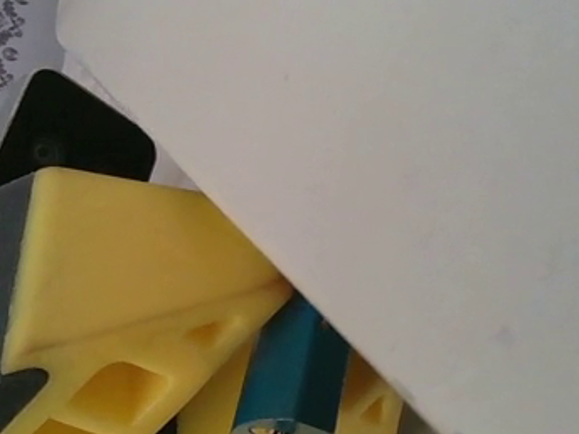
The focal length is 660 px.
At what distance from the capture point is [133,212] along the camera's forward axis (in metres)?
0.093

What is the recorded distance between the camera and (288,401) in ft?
0.289

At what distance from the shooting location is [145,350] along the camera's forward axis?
84mm

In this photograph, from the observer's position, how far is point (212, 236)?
0.093m

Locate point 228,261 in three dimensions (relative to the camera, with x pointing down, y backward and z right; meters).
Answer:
(0.006, -0.091, -0.008)

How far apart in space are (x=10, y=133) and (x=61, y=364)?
9.7 cm

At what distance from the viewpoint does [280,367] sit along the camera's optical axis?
93mm

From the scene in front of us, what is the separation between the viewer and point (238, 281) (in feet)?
0.291

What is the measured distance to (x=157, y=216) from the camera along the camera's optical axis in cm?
9.4

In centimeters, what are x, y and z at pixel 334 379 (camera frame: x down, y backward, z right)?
(2.3, -9.2, 0.6)

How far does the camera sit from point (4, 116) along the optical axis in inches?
6.48

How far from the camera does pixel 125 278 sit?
86mm

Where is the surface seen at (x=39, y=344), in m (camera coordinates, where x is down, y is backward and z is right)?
(0.015, -0.078, -0.030)
